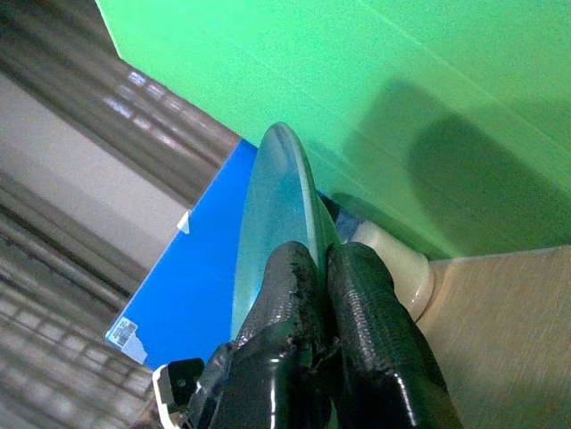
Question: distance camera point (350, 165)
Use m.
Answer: 0.368 metres

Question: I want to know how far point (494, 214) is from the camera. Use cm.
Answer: 30.0 centimetres

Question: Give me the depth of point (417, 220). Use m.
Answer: 0.387 metres

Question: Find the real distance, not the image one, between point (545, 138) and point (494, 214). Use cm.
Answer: 10.6 centimetres

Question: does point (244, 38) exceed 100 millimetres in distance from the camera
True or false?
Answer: true

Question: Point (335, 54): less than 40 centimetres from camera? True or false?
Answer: true

